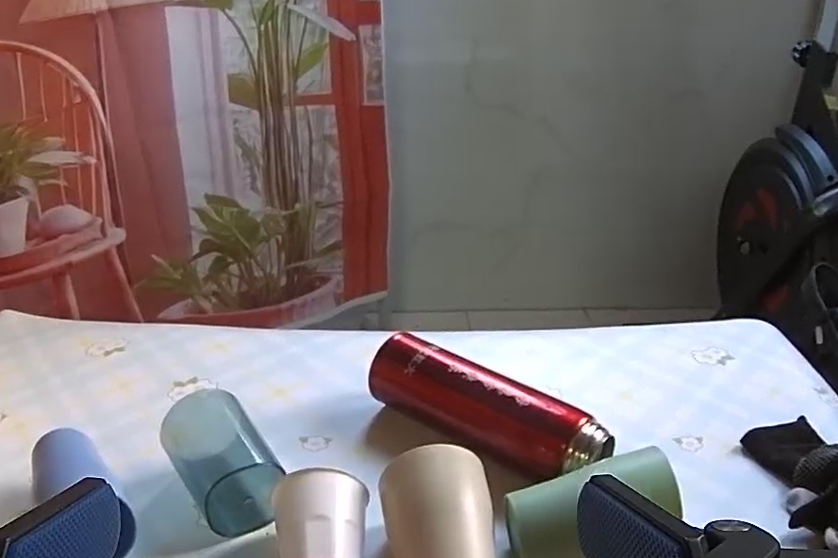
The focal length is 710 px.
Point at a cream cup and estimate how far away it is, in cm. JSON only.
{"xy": [441, 534], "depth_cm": 38.2}
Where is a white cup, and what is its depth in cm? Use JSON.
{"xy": [320, 524], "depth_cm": 39.8}
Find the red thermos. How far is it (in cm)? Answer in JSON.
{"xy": [490, 402], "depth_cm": 49.5}
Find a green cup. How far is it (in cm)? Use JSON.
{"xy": [546, 524], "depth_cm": 39.2}
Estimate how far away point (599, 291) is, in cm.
161.3
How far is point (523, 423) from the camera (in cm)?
47.3
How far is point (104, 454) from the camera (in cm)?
53.6
